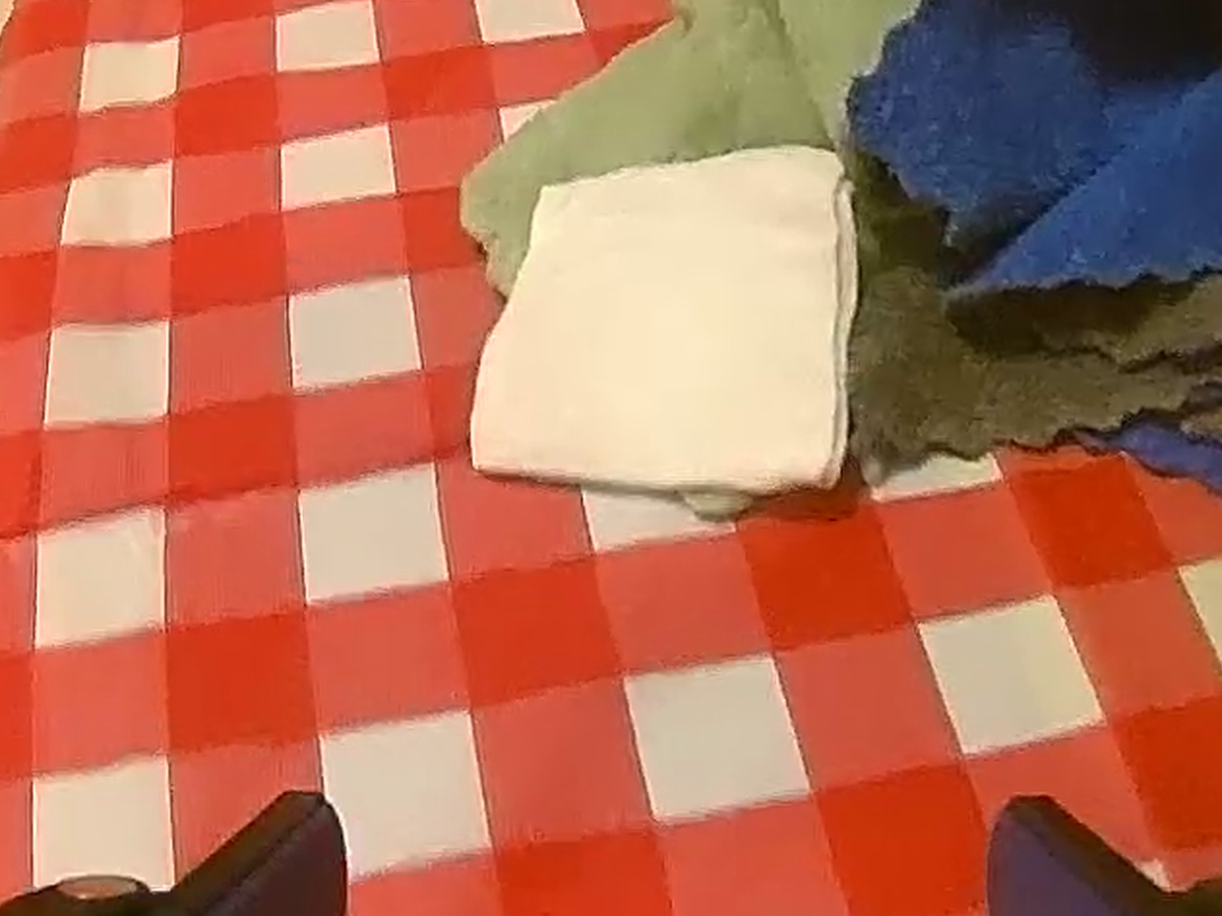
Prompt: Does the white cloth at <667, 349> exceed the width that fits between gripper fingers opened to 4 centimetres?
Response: Yes.

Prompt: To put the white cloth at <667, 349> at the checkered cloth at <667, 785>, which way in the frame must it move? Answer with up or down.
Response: Down.

